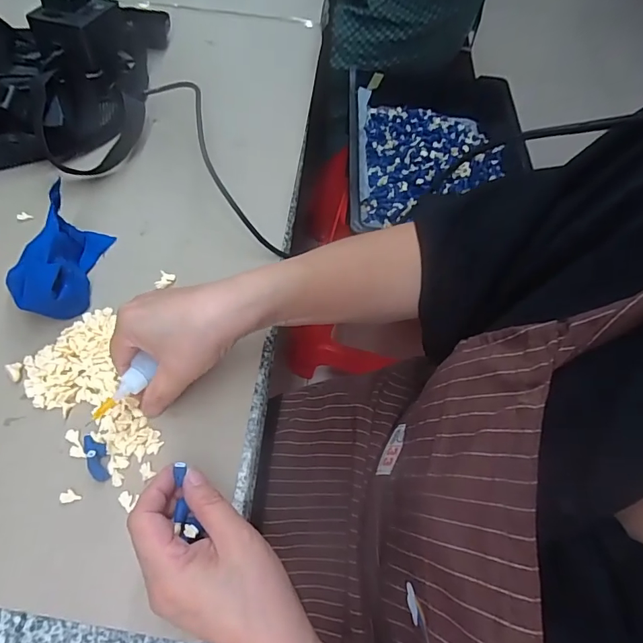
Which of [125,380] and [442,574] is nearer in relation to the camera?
[442,574]

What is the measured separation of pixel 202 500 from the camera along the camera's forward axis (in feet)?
0.85

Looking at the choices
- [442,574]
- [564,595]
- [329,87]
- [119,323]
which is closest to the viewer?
[564,595]

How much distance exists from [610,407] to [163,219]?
0.40 m

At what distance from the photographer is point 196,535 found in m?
0.26

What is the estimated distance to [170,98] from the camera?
0.50 meters

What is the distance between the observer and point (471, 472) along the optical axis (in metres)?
0.24

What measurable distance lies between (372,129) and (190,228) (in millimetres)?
608

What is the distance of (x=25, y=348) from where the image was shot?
1.140 feet

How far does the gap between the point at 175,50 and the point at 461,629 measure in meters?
0.70

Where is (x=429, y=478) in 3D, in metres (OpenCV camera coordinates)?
(0.064, 0.095, 0.272)

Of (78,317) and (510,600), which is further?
(78,317)

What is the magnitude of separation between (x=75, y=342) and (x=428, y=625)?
0.31 meters

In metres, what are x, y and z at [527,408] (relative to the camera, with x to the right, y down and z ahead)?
(0.099, 0.043, 0.225)

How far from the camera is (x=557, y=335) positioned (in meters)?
0.23

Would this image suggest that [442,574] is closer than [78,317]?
Yes

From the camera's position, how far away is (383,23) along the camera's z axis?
93.5cm

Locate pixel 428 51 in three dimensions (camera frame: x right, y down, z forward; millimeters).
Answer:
(222, -573, 1002)

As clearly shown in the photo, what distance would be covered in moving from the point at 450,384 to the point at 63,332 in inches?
11.77

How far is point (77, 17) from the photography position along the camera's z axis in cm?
47.4

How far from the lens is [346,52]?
97.6 cm

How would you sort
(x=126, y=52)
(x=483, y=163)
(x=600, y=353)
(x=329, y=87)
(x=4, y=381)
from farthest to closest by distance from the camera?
1. (x=329, y=87)
2. (x=483, y=163)
3. (x=126, y=52)
4. (x=4, y=381)
5. (x=600, y=353)

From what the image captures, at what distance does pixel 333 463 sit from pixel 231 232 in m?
0.25
